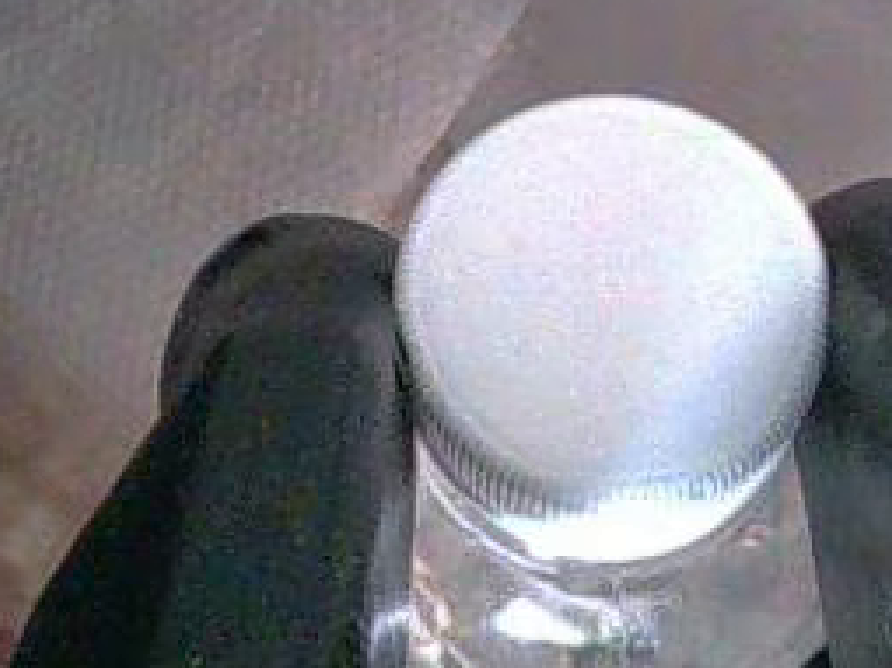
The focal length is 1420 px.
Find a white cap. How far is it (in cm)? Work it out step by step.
Location: (613, 271)
Edges: (612, 99), (612, 557)
Span in pixels = 557 - 99 = 458 px
Actual span: about 2.8 cm
Depth = focal length * actual span / span in pixels = 1420 * 2.8 / 458 = 8.7 cm
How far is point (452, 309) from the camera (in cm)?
8.6
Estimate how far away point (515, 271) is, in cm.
8.6
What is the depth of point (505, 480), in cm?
8.3
